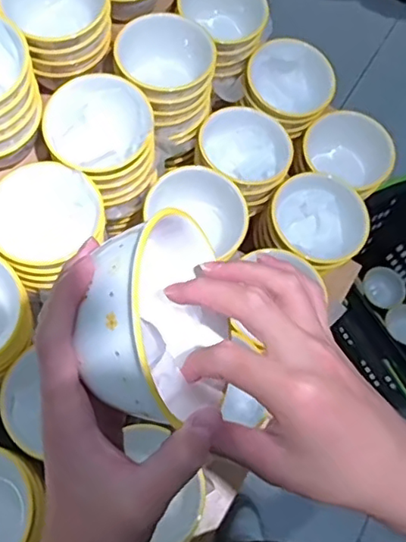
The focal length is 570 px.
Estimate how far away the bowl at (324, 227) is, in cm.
71.3
